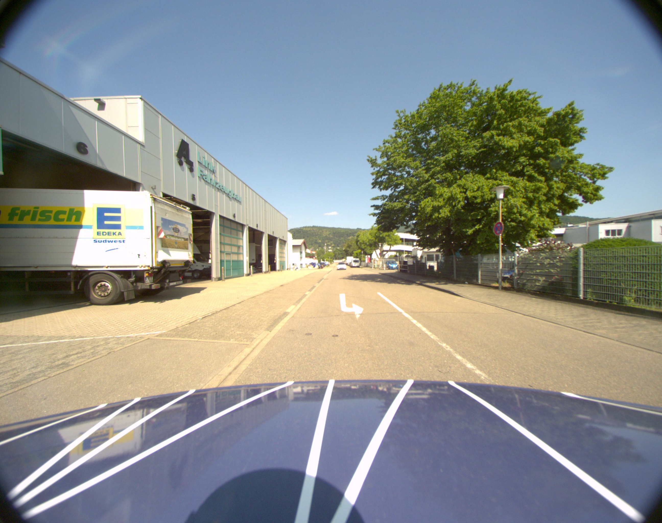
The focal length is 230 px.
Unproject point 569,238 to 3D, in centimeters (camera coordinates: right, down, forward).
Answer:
(5602, -601, 5481)

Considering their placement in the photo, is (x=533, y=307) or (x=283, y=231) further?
(x=283, y=231)

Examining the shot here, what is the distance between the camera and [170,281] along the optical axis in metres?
8.46

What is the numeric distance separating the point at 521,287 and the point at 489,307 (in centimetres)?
260

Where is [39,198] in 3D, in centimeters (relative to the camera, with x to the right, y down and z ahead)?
(-875, -197, 695)

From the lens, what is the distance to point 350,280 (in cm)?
2051

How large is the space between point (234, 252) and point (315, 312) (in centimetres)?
1427

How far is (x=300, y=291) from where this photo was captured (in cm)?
1294

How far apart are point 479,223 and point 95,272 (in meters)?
17.3

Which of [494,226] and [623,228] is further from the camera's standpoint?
[623,228]

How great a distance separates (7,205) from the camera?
22.6 feet

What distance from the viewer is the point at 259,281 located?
1789 cm

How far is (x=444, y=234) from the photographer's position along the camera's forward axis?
592 inches

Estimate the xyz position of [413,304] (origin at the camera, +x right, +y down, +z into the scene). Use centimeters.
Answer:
(304, 149, 869)

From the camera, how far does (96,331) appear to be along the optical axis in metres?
5.40

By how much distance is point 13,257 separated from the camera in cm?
693

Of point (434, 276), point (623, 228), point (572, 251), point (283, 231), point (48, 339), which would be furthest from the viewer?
point (623, 228)

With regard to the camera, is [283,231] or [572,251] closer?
[572,251]

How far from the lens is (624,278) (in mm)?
6120

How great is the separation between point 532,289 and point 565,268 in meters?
1.54

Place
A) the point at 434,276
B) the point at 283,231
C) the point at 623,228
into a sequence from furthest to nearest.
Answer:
1. the point at 623,228
2. the point at 283,231
3. the point at 434,276

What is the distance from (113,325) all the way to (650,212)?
3216 inches

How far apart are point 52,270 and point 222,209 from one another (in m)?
10.8
